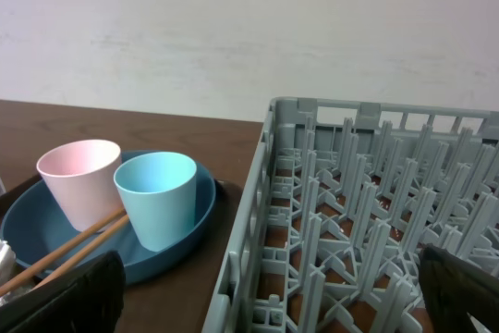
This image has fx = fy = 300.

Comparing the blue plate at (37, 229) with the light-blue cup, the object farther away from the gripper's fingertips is the blue plate.
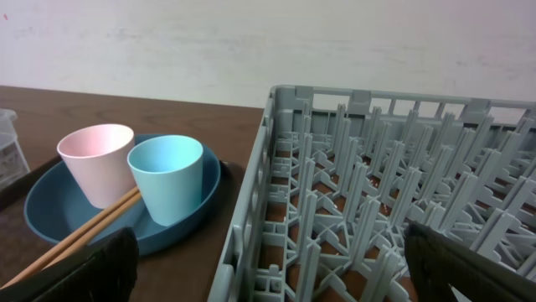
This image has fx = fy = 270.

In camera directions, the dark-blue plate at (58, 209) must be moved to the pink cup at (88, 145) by 2 centimetres right, 7 centimetres up and 2 centimetres forward.
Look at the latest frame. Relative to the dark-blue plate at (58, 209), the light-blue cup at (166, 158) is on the right in the image.
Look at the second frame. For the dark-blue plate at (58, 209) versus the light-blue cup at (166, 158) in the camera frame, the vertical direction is down.
